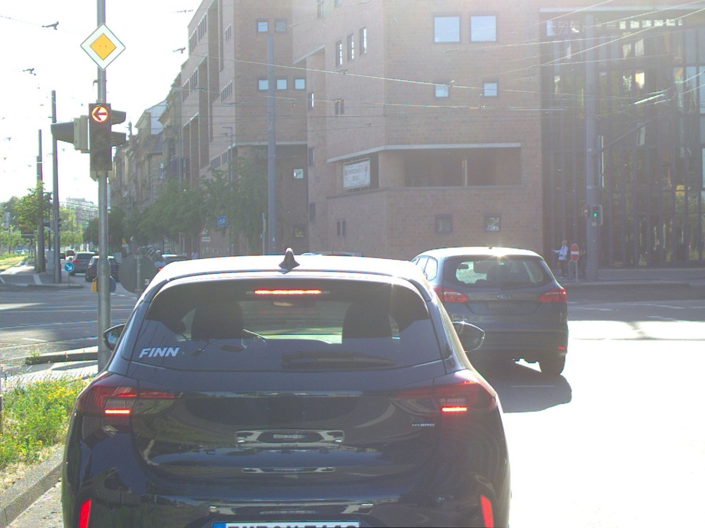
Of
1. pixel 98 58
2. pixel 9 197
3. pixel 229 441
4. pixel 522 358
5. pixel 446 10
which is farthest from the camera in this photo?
pixel 446 10

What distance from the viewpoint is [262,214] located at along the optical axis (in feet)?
256

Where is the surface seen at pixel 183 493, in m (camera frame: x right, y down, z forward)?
(-0.59, 0.80, 5.31)

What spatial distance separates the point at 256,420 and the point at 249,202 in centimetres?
7395

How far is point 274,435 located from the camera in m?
5.12

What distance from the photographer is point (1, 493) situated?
317 inches

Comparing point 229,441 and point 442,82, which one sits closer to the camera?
point 229,441

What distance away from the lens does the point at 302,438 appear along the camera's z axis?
17.2 ft

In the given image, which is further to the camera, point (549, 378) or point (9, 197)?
point (549, 378)

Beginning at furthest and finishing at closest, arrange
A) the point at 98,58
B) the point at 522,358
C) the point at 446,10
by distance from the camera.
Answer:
1. the point at 446,10
2. the point at 98,58
3. the point at 522,358

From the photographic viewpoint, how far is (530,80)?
244 feet

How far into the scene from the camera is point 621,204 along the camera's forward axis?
73096 mm

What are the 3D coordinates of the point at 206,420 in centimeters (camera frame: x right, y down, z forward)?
(-51, 54, 529)

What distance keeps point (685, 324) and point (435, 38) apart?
48.3 m

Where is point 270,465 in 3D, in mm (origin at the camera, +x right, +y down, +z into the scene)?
(-293, 713, 5382)

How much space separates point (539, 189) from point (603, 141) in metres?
8.44

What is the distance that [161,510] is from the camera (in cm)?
534

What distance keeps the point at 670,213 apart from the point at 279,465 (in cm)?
6867

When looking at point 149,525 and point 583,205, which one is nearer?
point 149,525

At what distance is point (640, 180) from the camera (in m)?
72.8

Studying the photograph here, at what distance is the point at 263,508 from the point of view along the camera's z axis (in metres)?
5.25

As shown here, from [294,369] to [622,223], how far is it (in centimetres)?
6914

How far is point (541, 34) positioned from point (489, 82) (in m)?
3.49
